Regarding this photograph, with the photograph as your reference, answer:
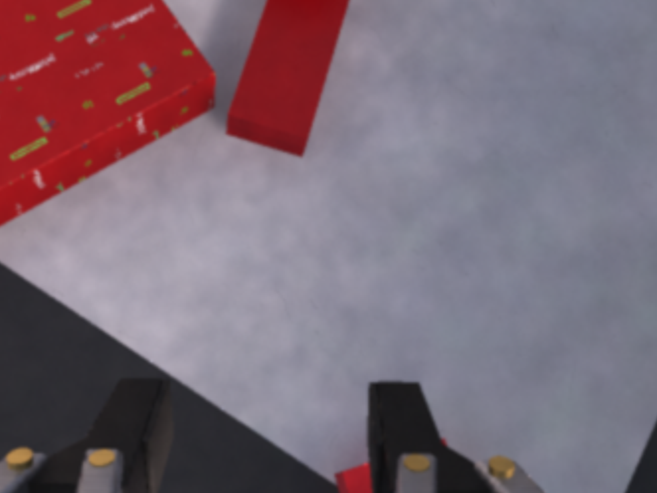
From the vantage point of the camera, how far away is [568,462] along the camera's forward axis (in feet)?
1.41

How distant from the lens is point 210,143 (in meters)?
0.45

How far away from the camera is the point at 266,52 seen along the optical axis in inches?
17.68

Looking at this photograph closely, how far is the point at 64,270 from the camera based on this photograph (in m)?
0.42

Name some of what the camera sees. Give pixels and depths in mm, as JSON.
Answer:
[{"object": "block", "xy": [293, 46], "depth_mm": 453}]

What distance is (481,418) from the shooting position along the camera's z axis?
1.411ft

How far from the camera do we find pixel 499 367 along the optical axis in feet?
1.45
